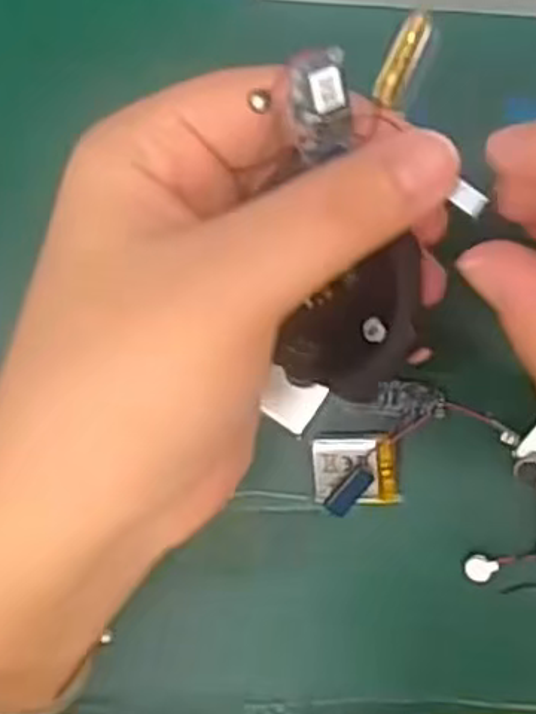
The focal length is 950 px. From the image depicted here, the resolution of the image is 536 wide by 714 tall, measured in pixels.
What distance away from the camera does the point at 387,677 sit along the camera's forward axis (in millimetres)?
391

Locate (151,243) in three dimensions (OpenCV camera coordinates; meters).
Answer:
(-0.023, -0.023, 0.191)

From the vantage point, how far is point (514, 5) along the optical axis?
0.897 ft

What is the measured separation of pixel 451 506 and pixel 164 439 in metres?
0.226

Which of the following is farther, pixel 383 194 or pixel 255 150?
pixel 255 150

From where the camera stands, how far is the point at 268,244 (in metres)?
0.177

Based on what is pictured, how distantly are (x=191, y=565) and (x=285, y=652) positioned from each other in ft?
0.170

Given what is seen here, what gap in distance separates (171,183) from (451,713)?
0.569ft

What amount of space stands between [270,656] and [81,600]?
0.189 m

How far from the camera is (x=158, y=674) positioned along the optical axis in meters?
0.376

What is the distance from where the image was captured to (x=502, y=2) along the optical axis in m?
0.273

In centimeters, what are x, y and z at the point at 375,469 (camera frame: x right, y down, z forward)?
(3.1, 3.1, 26.6)

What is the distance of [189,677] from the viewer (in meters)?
0.380

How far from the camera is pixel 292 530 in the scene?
1.274ft

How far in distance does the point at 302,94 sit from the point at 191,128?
0.033 metres

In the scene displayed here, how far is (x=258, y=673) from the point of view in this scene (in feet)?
1.263

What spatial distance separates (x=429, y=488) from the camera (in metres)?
0.390

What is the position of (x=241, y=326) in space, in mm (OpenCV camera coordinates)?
(-5, -6, 183)

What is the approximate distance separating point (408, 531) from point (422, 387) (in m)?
0.138
